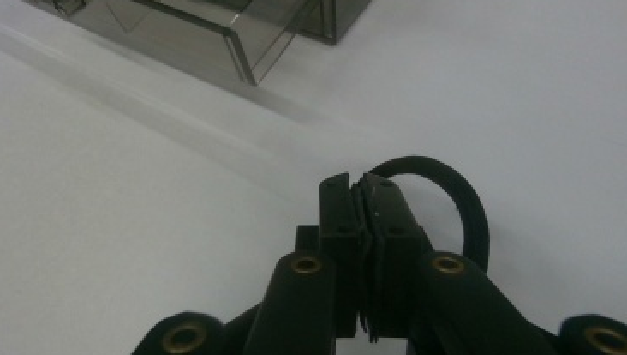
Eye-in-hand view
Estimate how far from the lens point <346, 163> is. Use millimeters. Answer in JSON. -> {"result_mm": 181}
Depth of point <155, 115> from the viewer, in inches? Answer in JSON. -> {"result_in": 8.1}
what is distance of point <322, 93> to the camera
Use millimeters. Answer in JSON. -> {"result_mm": 204}
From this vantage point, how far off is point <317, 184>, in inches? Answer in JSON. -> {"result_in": 6.9}
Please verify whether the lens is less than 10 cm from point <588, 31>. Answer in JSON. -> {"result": false}
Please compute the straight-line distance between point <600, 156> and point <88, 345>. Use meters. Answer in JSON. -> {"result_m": 0.239}
